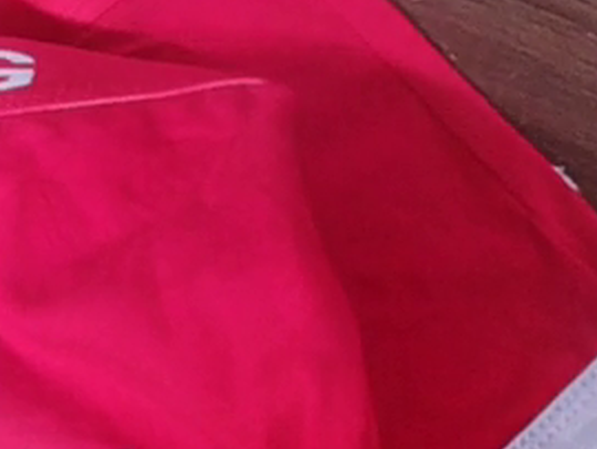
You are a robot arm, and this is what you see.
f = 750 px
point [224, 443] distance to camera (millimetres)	144
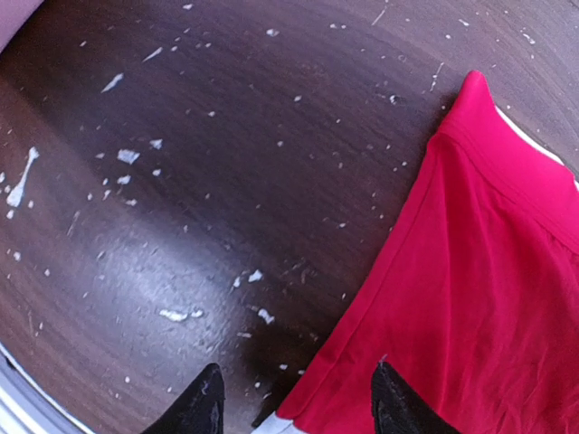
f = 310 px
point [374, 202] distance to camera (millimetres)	116
